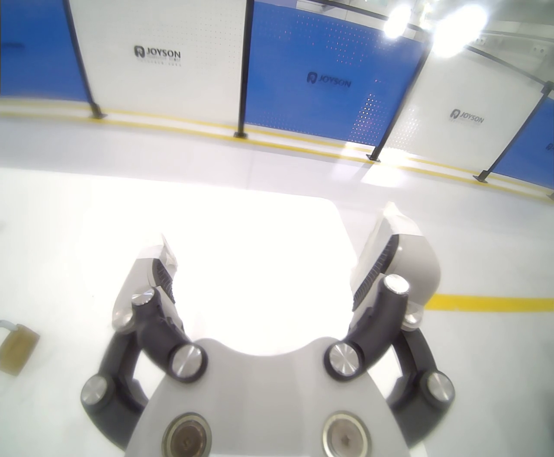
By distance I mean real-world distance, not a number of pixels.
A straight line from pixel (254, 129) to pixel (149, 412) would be two hundred twenty-six centimetres long.
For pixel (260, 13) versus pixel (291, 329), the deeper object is pixel (260, 13).
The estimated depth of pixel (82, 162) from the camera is one hundred forty-five centimetres.
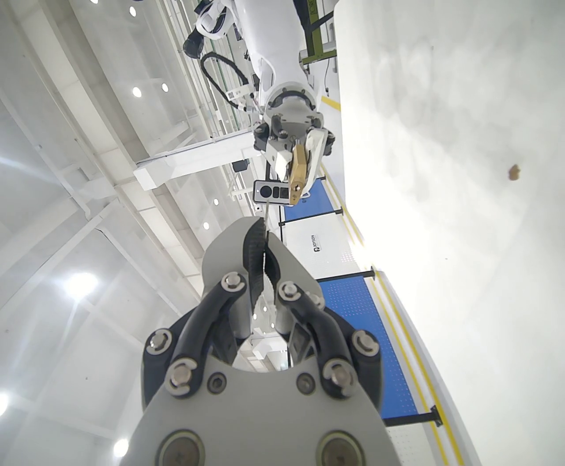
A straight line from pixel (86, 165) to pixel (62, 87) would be one hundred centimetres long.
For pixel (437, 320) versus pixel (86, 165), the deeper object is pixel (86, 165).
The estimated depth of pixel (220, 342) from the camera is eight centimetres.
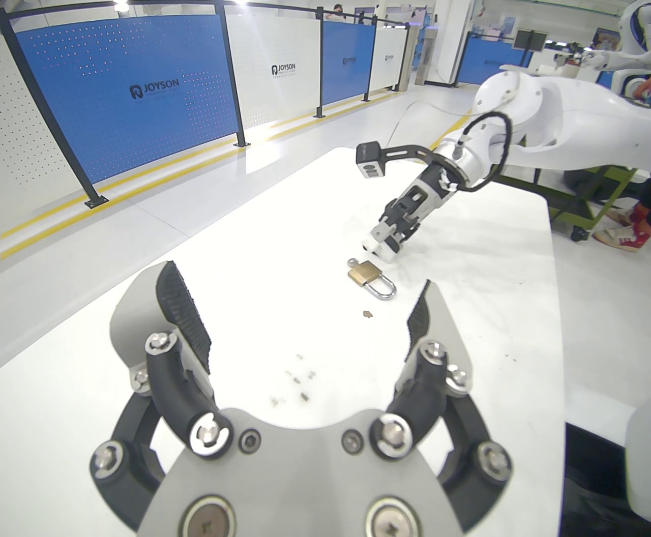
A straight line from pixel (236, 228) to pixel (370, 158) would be twenty-seven centimetres long.
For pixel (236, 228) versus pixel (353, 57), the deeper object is pixel (353, 57).
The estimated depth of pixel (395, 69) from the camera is four hundred fifteen centimetres.
